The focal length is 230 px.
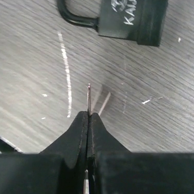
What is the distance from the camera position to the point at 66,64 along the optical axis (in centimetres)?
20.2

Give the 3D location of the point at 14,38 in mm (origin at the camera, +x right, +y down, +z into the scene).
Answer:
(-77, -55, 206)

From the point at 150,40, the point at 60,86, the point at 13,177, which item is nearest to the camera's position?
the point at 13,177

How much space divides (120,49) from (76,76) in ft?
0.150

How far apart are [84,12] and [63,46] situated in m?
0.035

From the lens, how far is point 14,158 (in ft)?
0.111

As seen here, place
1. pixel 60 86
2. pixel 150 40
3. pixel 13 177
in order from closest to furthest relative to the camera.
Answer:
pixel 13 177
pixel 150 40
pixel 60 86

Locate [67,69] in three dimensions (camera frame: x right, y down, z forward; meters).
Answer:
(-0.027, -0.025, 0.203)

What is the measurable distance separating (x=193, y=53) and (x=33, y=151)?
17.6cm

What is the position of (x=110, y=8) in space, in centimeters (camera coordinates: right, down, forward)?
(1.0, -6.4, 16.0)

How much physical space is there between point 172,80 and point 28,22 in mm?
137

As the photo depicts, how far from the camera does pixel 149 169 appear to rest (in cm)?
3.3

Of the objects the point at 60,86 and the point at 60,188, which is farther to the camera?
the point at 60,86

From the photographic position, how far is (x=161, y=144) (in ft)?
0.659

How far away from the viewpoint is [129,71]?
0.632 ft

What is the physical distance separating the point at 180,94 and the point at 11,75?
15.6 cm

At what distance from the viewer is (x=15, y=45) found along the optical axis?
0.208 metres

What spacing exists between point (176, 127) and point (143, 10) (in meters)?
0.102

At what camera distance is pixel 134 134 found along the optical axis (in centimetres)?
20.4

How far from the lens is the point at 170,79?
0.187m

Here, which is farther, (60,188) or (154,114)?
(154,114)

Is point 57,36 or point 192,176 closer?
point 192,176

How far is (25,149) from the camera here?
23.0 cm
